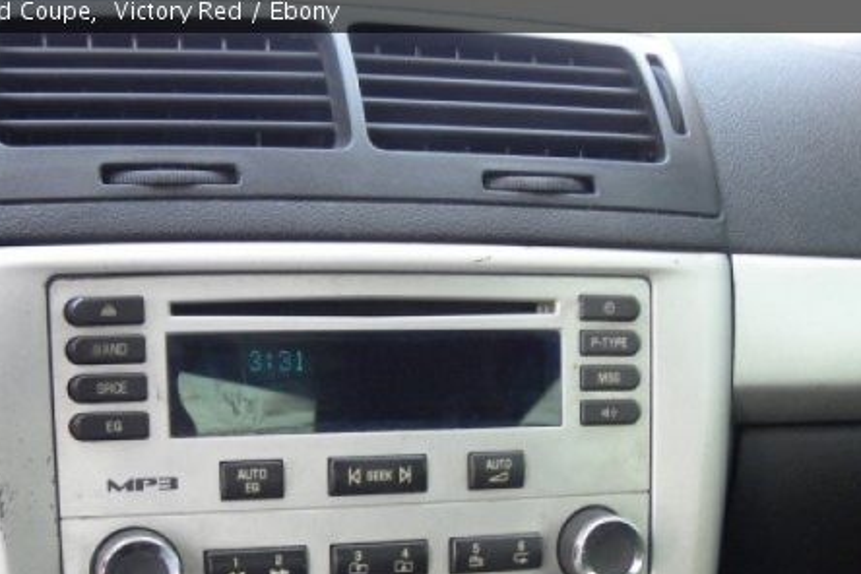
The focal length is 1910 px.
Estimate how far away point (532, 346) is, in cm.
64.9
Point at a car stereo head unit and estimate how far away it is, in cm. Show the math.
Position in the image: (348, 460)
Edges: (57, 472), (644, 448)
Apparent span = sqrt((644 - 57)^2 + (472 - 448)^2) = 587 px
Actual span: about 19.5 cm
Depth = focal length * actual span / apparent span = 1910 * 19.5 / 587 = 63.4 cm
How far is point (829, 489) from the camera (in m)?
0.733
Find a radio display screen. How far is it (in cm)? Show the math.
Position in the image: (361, 381)
Edges: (171, 384), (559, 377)
Apparent span = sqrt((559 - 171)^2 + (384 - 377)^2) = 388 px
Actual span: about 12.9 cm
Depth = focal length * actual span / apparent span = 1910 * 12.9 / 388 = 63.5 cm
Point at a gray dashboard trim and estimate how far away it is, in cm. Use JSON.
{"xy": [28, 565], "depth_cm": 61.9}
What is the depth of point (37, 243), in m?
0.604
